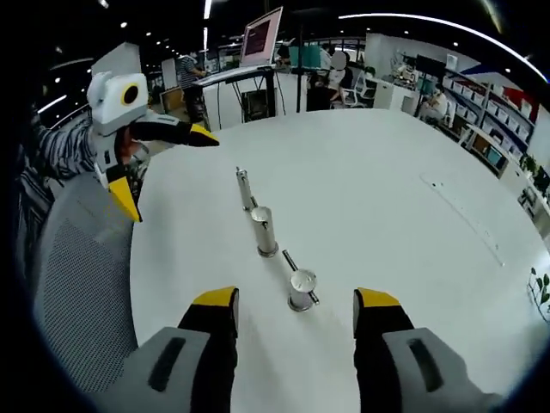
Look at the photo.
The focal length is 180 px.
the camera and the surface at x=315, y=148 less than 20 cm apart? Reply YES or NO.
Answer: NO
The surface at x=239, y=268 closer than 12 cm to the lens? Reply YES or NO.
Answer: NO
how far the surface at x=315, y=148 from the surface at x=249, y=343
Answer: 37.8 cm
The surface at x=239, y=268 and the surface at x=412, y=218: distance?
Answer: 26.9 cm
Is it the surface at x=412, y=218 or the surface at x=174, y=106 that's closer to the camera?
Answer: the surface at x=412, y=218
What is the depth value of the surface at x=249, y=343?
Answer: 14.1 cm
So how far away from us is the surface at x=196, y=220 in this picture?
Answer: 25.0 cm
